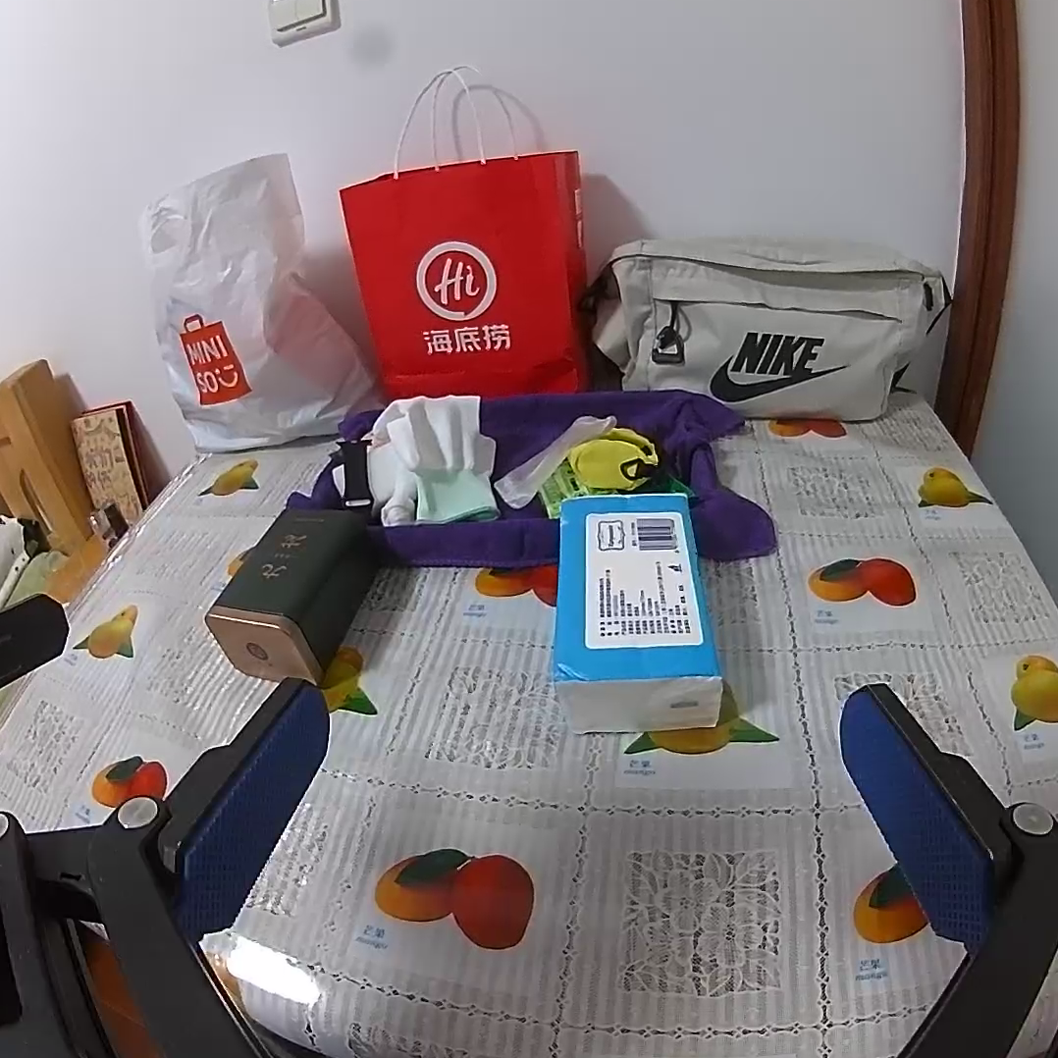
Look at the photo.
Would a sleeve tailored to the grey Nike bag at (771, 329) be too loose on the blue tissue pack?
Yes.
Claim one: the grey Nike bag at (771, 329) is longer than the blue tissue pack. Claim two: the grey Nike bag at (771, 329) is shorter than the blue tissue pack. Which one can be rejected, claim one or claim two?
Claim two.
